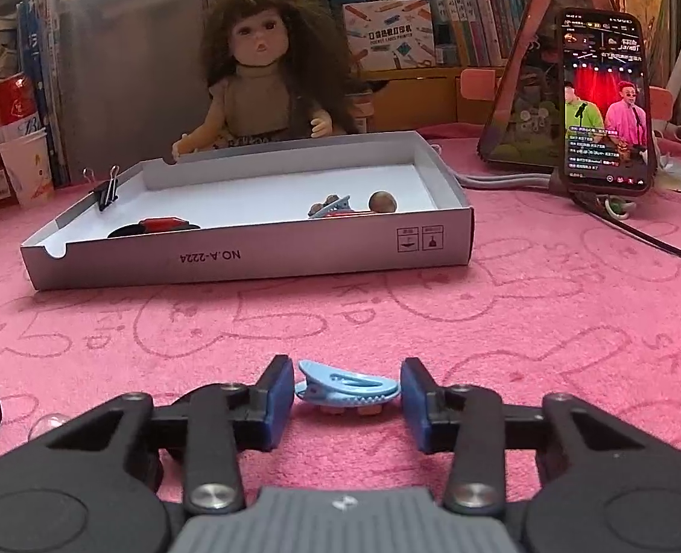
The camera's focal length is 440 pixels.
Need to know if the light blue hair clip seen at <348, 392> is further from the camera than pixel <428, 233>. No.
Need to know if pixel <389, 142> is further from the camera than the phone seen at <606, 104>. Yes.
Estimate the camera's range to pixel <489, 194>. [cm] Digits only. 36.1
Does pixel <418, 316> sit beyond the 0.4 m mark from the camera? No.
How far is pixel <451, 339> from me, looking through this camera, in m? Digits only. 0.201
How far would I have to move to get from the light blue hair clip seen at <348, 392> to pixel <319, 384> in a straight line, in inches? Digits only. 0.4
